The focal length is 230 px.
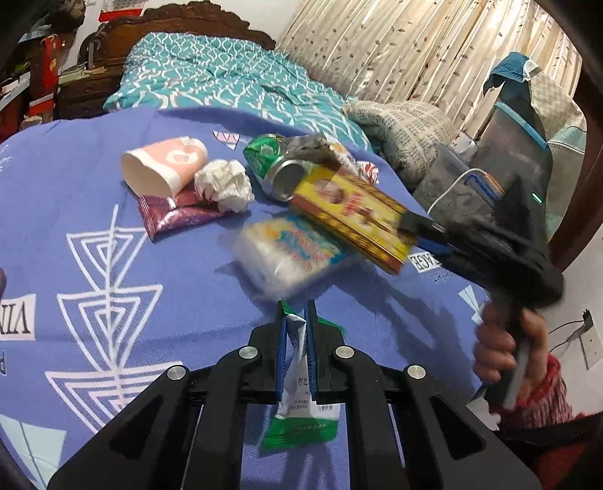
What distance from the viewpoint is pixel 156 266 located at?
0.167 metres

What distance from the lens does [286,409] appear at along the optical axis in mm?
99

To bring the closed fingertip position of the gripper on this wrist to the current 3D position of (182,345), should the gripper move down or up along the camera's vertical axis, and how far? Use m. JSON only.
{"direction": "down", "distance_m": 0.028}

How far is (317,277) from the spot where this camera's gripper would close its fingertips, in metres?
0.060

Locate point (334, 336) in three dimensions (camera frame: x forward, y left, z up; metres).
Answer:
(0.088, -0.016, -0.033)

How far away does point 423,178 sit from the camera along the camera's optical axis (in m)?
0.726

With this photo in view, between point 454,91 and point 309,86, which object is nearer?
point 454,91

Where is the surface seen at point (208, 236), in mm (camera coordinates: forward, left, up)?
(210, 84, 16)

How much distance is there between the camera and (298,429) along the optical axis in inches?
3.71

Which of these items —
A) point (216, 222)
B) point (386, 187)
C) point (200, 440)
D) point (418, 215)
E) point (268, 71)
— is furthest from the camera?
point (268, 71)

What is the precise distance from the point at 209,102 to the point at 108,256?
0.523 metres

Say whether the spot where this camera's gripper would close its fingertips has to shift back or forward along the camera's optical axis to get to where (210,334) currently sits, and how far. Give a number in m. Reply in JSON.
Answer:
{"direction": "forward", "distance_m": 0.022}

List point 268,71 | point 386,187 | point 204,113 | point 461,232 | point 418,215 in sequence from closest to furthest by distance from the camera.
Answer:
1. point 461,232
2. point 418,215
3. point 204,113
4. point 386,187
5. point 268,71

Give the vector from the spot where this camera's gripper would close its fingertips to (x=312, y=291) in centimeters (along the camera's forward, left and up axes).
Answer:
(8.8, -1.6, 0.0)

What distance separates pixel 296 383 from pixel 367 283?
175 millimetres

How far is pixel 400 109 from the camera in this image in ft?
2.496

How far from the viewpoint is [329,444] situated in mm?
127

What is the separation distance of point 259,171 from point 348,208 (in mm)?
123

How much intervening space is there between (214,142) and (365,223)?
0.313 metres

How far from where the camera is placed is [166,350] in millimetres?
131

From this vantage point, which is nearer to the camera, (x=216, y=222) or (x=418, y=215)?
(x=418, y=215)

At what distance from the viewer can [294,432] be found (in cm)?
9.3

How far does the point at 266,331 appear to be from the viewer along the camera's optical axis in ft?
0.297

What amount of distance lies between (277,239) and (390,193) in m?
0.451

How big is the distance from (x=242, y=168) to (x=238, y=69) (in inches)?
51.50

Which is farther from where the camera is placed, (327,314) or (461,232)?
(327,314)

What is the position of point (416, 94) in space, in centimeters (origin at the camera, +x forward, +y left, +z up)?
(106.1, -76.4, 101.3)
